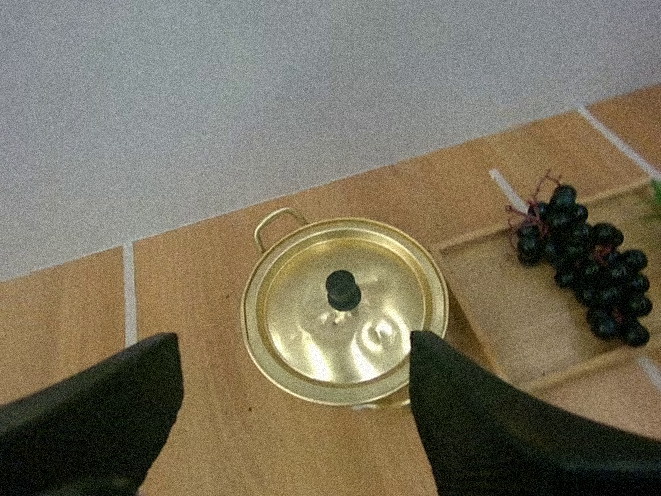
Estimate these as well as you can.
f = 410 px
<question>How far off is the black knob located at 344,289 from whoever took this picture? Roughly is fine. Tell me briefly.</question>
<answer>I'd estimate 12 inches.</answer>
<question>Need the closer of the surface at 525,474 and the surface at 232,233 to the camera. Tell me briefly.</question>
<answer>Looks like the surface at 525,474.</answer>
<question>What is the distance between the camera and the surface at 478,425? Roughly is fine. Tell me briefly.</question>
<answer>The depth is 3 inches.</answer>
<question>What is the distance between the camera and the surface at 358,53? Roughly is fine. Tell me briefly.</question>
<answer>Its depth is about 15 inches.</answer>
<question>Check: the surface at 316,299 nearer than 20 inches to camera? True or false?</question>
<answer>true</answer>
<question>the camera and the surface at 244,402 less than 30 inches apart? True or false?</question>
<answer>true</answer>
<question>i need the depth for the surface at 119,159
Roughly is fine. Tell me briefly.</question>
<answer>16 inches from the camera.</answer>
